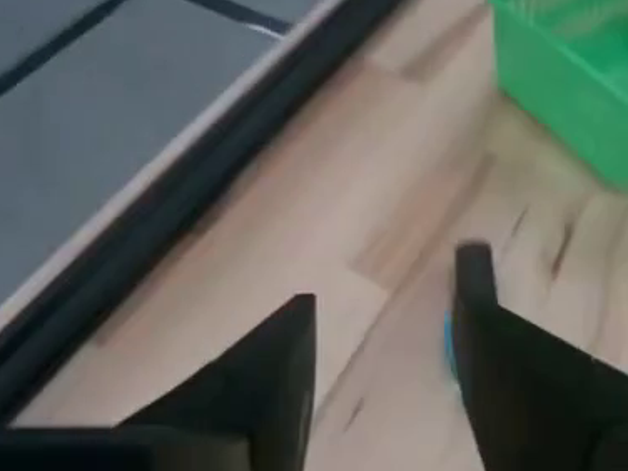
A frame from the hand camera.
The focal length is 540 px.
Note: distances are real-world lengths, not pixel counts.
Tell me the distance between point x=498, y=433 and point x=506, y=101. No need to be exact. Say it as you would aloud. Twenty-three centimetres.
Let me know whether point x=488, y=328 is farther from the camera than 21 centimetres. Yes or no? No.
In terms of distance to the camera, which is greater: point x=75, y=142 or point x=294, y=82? Point x=75, y=142.
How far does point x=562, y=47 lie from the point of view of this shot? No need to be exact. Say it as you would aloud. Twenty-two centimetres.
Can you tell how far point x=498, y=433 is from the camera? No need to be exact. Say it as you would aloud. Eight centimetres.
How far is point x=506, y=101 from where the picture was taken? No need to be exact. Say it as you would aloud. Twenty-eight centimetres.
